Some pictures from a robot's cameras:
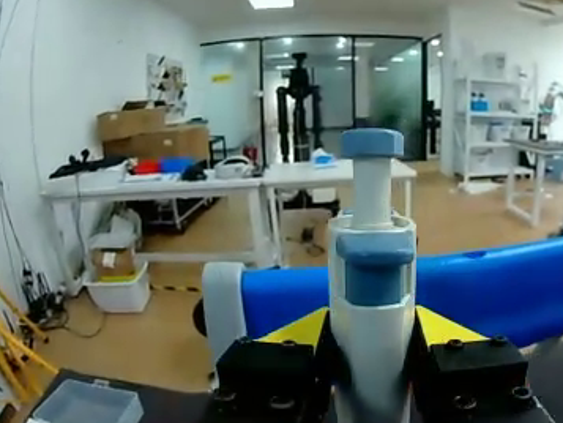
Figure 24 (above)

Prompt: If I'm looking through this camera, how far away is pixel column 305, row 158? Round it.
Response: 10 feet.

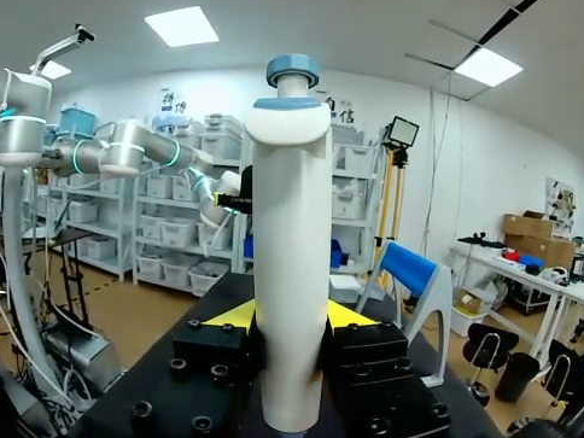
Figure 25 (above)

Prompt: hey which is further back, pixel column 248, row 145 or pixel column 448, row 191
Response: Pixel column 448, row 191.

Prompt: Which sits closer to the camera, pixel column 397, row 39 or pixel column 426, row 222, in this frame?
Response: Pixel column 397, row 39.

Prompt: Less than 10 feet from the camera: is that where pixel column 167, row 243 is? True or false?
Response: True.

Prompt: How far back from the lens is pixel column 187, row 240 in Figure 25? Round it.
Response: 7 feet.

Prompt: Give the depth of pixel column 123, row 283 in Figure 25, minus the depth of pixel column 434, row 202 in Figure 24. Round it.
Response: -4 feet.

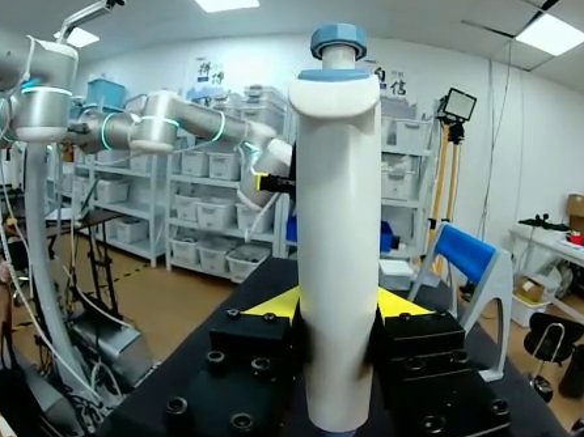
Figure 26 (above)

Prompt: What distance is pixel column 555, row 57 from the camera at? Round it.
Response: 5 feet.

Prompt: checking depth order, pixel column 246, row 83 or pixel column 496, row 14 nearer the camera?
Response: Pixel column 496, row 14.

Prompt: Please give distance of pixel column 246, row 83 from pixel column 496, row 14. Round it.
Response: 8 feet.

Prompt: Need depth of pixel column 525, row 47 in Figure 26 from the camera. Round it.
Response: 5 feet.

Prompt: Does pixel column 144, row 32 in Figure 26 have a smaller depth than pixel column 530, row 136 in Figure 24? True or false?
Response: True.

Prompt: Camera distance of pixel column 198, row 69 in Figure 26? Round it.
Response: 9 feet.

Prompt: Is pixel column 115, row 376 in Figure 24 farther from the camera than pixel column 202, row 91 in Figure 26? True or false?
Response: False.

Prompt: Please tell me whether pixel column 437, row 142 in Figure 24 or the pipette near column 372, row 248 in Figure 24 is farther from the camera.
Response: Pixel column 437, row 142 in Figure 24.

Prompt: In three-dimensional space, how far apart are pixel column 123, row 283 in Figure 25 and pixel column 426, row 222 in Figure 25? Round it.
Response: 11 feet.

